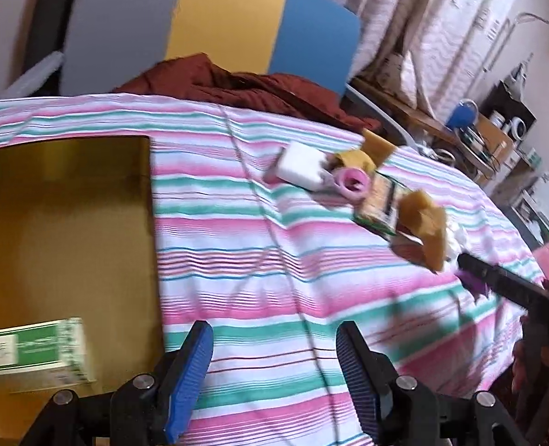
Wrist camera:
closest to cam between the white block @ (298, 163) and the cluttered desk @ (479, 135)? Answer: The white block.
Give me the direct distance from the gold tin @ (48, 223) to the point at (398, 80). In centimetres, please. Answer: Around 148.4 centimetres.
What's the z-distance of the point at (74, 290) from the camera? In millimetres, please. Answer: Around 176 millimetres.
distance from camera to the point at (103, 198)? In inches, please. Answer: Around 9.8 inches.
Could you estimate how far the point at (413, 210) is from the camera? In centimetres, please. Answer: Around 35.4 centimetres.
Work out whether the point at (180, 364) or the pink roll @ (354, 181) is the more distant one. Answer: The pink roll @ (354, 181).
